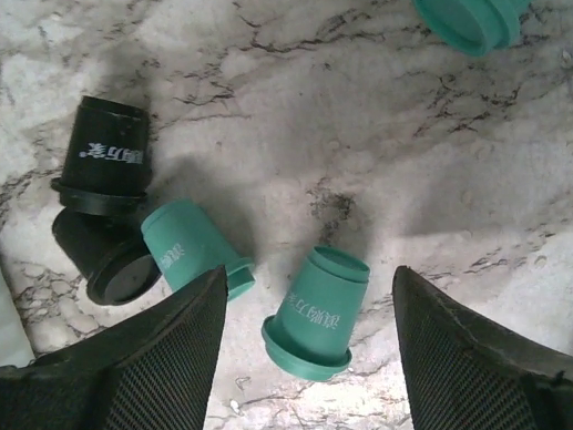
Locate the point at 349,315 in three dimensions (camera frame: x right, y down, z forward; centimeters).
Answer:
(2.3, 3.6, 15.4)

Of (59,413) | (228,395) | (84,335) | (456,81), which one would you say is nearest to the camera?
(59,413)

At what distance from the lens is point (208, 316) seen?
0.405ft

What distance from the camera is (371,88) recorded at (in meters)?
0.155

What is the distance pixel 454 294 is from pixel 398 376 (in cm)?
4.5

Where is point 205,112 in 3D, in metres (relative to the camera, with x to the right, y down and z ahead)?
(-0.033, -0.041, 0.180)

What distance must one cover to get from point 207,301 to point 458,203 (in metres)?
0.094

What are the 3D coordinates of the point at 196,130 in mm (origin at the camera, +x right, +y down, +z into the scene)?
(-37, -35, 184)

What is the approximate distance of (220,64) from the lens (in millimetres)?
173

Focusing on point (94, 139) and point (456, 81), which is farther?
point (94, 139)

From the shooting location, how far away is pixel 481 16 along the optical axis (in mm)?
112

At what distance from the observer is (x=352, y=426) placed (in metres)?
0.192

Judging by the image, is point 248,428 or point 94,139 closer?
point 94,139

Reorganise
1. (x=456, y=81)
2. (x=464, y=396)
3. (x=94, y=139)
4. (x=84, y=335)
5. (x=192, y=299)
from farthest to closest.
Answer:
(x=84, y=335), (x=94, y=139), (x=456, y=81), (x=192, y=299), (x=464, y=396)

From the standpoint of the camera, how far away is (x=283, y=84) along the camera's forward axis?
16.6cm

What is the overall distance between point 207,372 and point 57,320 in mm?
158

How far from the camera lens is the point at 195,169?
0.188 meters

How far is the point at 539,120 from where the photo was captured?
13.8cm

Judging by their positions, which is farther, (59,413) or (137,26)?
(137,26)

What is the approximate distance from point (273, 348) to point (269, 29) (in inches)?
4.60

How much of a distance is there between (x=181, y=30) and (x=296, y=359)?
0.437 ft

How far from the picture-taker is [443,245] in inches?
6.26

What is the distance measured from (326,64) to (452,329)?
0.107m
